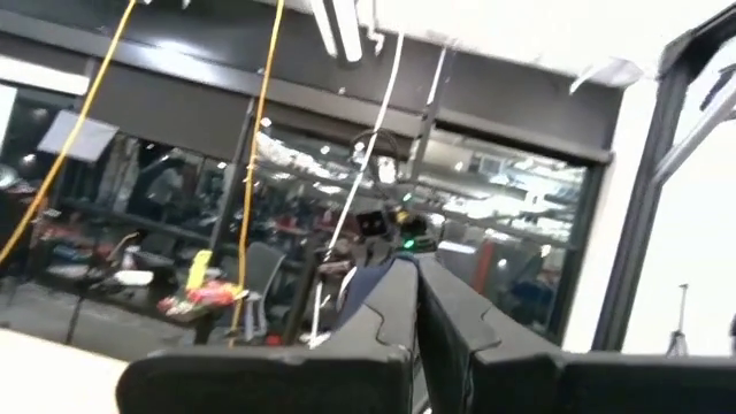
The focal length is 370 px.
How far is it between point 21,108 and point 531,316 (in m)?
4.829

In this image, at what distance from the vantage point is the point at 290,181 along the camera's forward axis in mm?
3381

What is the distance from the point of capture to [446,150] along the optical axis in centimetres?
331.0

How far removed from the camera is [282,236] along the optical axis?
133.59 inches

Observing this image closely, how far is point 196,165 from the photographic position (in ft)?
10.891

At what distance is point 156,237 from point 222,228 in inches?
24.51

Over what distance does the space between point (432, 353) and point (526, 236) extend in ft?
11.403

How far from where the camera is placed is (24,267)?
1907 mm

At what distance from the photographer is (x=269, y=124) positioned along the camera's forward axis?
10.963 ft

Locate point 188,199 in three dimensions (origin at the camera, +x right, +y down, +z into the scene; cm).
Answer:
(-164.9, -10.0, 333.6)

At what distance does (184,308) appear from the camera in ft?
6.433

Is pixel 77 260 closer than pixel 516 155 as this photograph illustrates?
Yes

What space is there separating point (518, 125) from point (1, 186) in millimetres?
3391

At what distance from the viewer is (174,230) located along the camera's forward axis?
3.326 m

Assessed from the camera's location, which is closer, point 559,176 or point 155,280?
point 155,280

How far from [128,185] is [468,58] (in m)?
3.225

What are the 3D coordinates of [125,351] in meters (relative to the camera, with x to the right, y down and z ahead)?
(-1.712, 0.982, 2.570)

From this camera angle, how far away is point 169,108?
129.71 inches

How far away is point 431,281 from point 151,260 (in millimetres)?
2567

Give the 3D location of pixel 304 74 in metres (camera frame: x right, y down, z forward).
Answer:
(-0.580, -1.182, 3.215)

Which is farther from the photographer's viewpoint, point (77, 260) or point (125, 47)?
point (125, 47)
